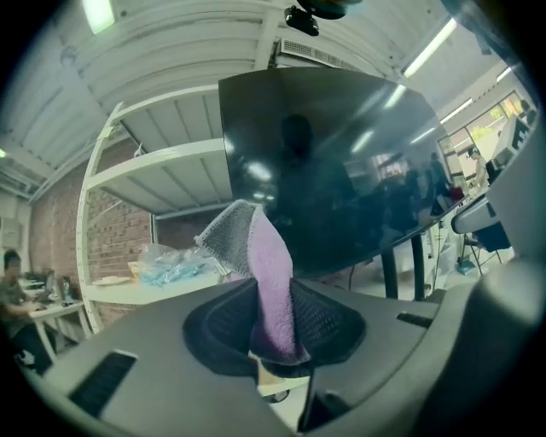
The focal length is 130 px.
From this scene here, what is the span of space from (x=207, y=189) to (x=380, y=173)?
757 millimetres

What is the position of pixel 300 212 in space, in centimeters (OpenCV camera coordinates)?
(6.3, -0.6, 28.2)

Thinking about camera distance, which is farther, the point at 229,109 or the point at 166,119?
the point at 166,119

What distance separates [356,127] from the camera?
0.989 feet

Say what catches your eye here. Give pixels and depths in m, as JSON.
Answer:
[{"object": "purple cloth", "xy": [271, 291], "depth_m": 0.100}]

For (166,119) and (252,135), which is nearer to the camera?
(252,135)

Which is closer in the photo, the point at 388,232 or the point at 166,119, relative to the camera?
the point at 388,232

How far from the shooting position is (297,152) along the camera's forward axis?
0.296 metres

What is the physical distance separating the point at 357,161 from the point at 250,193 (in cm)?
29.2

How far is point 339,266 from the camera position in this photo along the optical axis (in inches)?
10.62

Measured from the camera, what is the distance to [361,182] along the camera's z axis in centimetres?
28.7

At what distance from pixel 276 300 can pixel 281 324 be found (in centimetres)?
2.6

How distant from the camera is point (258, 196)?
0.286m

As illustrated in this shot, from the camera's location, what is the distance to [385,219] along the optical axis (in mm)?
279

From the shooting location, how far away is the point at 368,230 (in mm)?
278

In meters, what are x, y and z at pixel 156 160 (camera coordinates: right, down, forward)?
(-0.375, -0.179, 0.316)

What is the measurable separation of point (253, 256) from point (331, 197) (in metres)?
0.250

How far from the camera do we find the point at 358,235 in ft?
0.910
